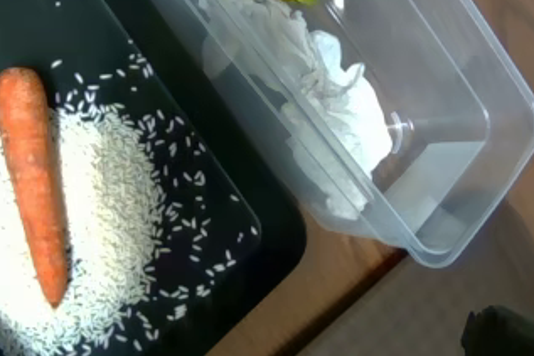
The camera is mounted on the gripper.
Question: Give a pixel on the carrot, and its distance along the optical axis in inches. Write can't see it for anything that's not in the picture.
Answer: (34,184), 11 in

